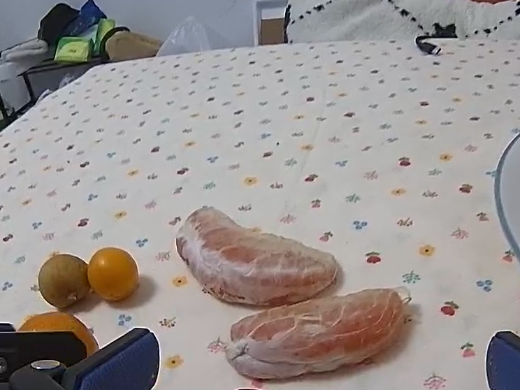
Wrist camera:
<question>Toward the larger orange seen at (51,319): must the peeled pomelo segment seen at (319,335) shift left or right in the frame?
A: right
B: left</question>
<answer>B</answer>
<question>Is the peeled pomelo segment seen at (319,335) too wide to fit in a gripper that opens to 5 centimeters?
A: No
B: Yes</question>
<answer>A</answer>
